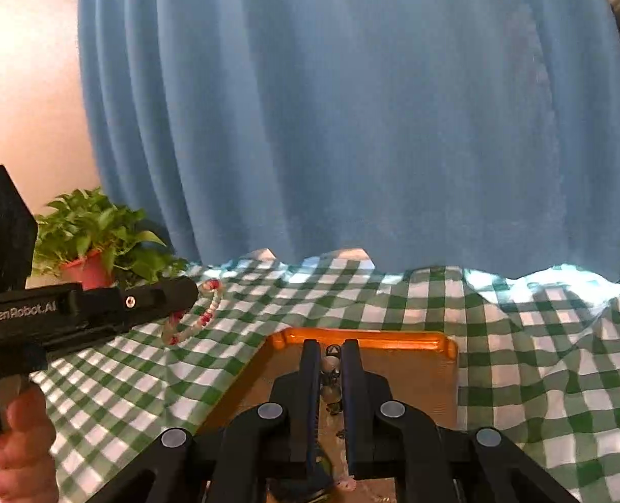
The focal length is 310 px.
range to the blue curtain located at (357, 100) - 0.423 m.
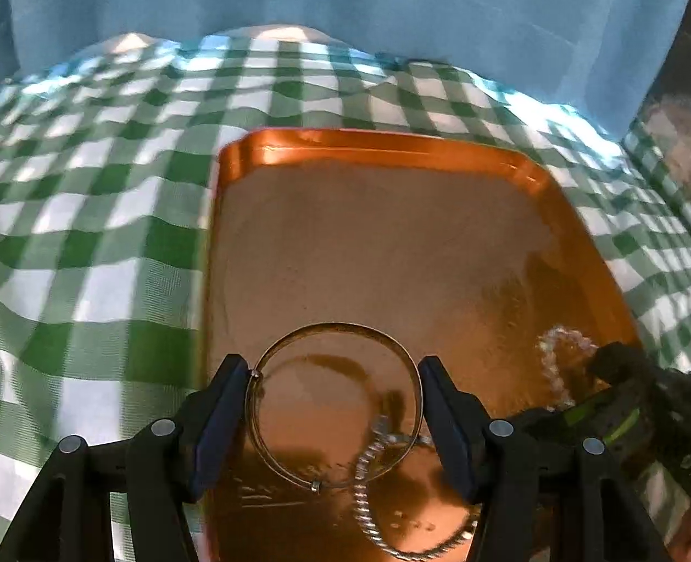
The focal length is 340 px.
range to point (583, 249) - 0.202 m.
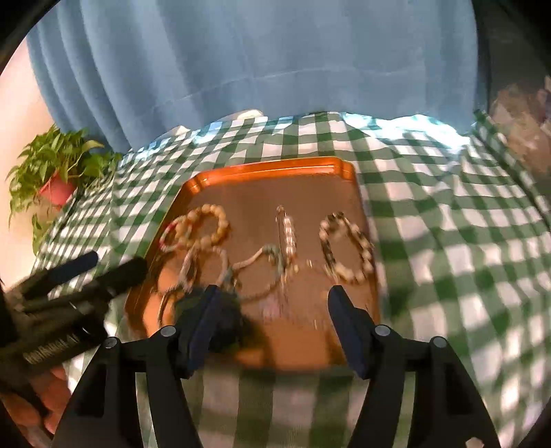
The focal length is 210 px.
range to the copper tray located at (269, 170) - 0.292 m.
